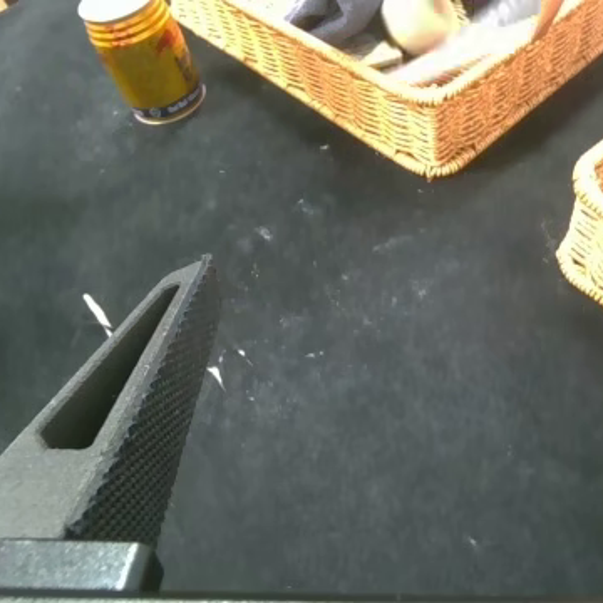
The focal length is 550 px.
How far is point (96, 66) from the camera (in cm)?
52.7
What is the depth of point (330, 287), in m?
0.343
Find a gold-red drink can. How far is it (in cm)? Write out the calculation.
Position in the image: (133, 27)
Opposite edges: (108, 71), (181, 34)
Size in pixels = √((181 − 108)² + (71 − 34)²) = 82 px
Physical size ≈ 6.4 cm
Distance from the camera = focal length × physical size ÷ size in pixels = 550 × 6.4 ÷ 82 = 42.9 cm
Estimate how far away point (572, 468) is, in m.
0.262
